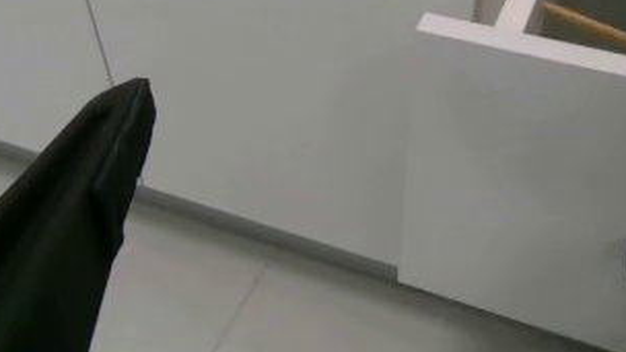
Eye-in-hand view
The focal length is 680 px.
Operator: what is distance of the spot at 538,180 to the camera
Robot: It's 13.8 in away.
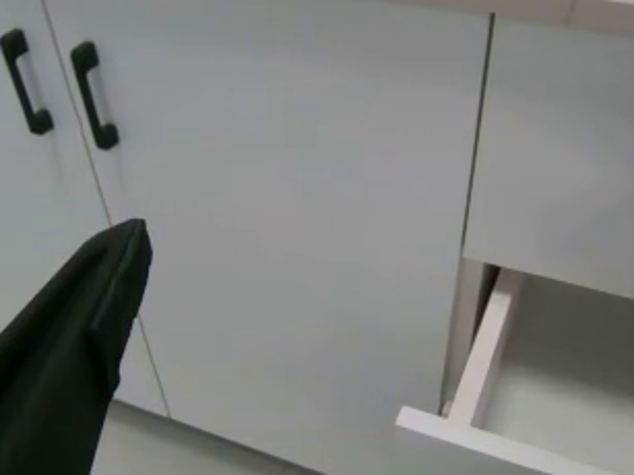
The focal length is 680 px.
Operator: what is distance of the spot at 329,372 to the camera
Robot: It's 29.6 in away.
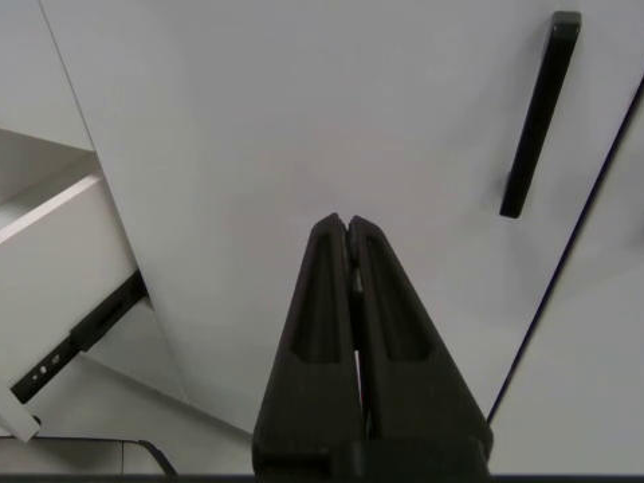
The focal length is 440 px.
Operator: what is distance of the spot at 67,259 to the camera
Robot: It's 17.1 in away.
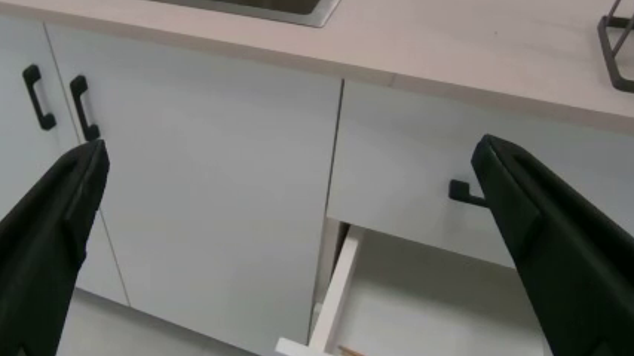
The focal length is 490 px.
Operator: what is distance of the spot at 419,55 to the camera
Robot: It's 20.4 in away.
